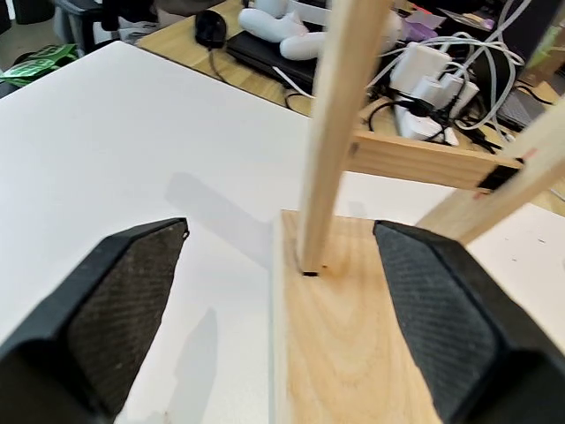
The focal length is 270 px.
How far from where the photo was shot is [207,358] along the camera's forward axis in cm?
18.5

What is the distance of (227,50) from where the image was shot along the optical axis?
1.522 ft

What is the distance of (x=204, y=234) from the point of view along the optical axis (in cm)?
24.3

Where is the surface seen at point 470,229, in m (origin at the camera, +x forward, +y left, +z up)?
(0.194, -0.138, -0.008)

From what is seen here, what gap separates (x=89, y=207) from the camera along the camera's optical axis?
0.23m

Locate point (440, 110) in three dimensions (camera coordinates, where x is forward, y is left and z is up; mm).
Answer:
(474, -283, 190)

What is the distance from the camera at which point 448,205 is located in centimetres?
20.9

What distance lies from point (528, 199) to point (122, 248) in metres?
0.22

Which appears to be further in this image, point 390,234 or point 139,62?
point 139,62

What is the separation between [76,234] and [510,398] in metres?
0.26

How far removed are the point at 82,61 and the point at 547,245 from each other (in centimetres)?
67.8

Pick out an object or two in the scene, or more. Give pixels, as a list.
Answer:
- seat board [343, 354]

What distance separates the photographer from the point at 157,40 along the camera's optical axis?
1.450ft

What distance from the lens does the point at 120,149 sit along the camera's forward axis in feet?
0.91

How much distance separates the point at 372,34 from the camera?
115 mm

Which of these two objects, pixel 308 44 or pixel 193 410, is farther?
pixel 308 44

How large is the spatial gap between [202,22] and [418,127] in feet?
1.36

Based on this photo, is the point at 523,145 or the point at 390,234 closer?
the point at 390,234
